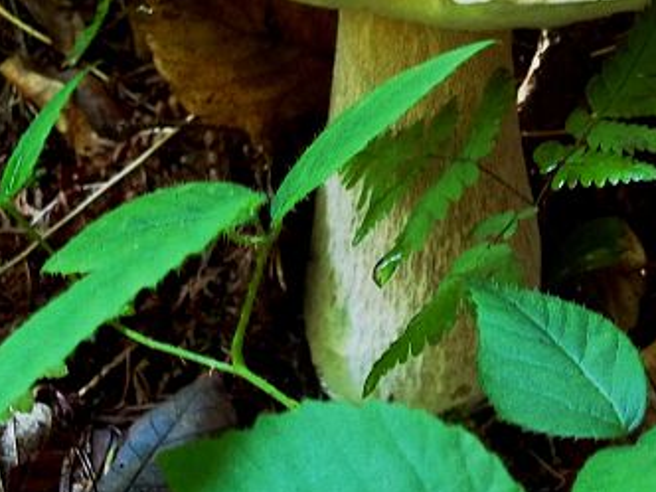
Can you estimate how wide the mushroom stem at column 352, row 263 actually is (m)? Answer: Looks like 0.049 meters.
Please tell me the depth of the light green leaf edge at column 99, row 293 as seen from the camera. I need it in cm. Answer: It's 20.4 centimeters away.
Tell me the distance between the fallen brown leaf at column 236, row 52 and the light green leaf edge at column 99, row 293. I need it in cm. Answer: Best guess: 15.3 centimeters.
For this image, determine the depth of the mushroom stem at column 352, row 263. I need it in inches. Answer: Estimated at 12.8 inches.
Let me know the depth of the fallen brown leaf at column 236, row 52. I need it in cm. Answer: Close to 35.2 centimeters.
